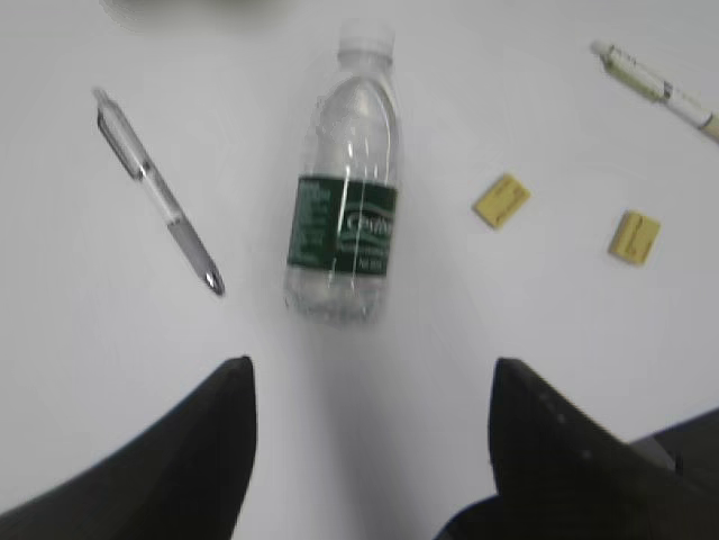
Is the spot at pixel (x=615, y=150) further away from the camera than the spot at pixel (x=128, y=492)?
(A) No (B) Yes
B
What's the distance from my viewpoint to the spot at pixel (x=24, y=275)?
(A) 15.5 cm (B) 32.7 cm
B
What's the range from the camera to the spot at pixel (x=517, y=257)?
(A) 22.0 cm (B) 36.1 cm
B
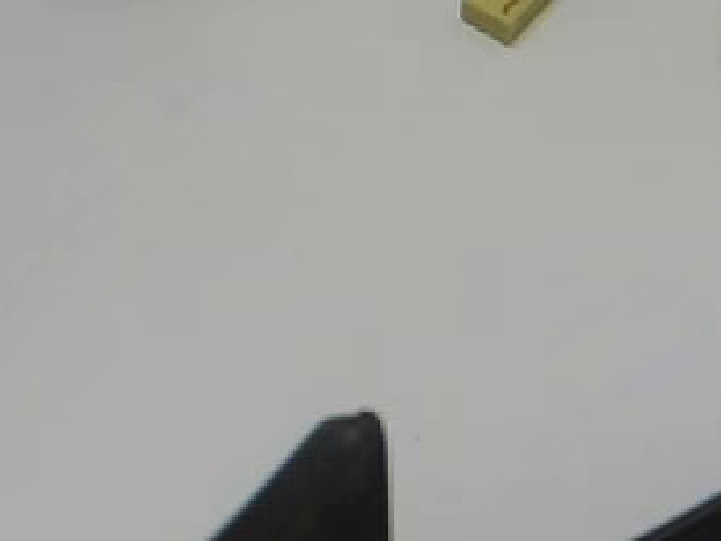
Is the spot at pixel (x=548, y=442) further away from the camera than the spot at pixel (x=415, y=117)?
(A) Yes (B) No
B
What's the distance from my viewpoint to the spot at pixel (x=587, y=101)?
(A) 86.0 cm (B) 43.4 cm
B
What's the range from the camera to the spot at pixel (x=614, y=38)?
(A) 17.3 cm (B) 27.9 cm (C) 44.9 cm (D) 10.7 cm
C
